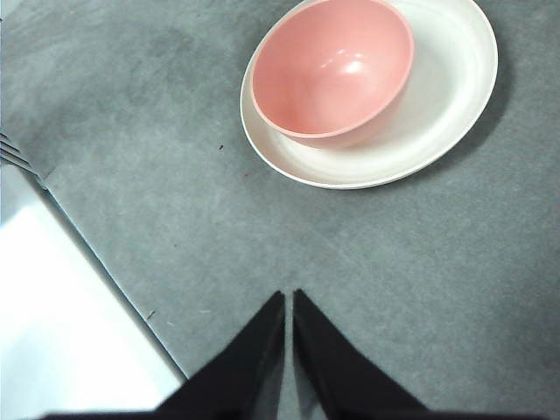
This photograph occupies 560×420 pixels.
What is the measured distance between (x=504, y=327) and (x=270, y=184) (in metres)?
0.196

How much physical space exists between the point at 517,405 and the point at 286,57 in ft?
0.945

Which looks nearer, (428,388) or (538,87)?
(428,388)

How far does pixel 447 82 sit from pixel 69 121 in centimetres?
40.2

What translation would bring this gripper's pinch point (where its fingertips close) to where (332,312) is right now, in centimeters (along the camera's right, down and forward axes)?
(3.1, 4.3, 15.3)

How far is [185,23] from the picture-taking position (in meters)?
0.448

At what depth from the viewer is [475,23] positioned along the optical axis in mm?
298

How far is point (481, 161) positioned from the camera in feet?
0.914

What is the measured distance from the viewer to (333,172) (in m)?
0.310

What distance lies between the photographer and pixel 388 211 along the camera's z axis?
0.947 ft

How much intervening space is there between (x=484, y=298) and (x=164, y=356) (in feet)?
0.768

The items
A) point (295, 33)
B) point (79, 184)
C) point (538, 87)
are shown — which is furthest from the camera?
point (79, 184)

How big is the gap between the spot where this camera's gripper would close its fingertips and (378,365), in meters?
0.160

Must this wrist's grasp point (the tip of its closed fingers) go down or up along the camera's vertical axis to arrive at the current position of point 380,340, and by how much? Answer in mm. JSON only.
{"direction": "down", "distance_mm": 57}

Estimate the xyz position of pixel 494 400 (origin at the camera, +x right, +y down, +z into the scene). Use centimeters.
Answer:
(11.9, 11.0, 22.7)

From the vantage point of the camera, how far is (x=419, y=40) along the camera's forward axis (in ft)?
1.088

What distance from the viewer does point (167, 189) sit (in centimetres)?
36.8

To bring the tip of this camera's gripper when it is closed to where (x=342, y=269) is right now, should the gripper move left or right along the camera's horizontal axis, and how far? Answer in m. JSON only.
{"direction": "right", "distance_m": 0.039}

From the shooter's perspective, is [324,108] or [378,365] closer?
[378,365]

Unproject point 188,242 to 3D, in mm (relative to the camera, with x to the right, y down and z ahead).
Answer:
(-85, 29, 339)

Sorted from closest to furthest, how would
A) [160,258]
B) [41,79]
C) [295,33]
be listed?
1. [295,33]
2. [160,258]
3. [41,79]

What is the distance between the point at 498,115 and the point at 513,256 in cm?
10.5

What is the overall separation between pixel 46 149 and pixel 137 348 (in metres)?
0.272

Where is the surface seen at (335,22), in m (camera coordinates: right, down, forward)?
(0.038, -0.148, 0.314)

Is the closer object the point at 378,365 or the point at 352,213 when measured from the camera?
the point at 378,365

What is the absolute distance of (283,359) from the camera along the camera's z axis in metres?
0.113

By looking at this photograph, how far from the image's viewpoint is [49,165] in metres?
0.439
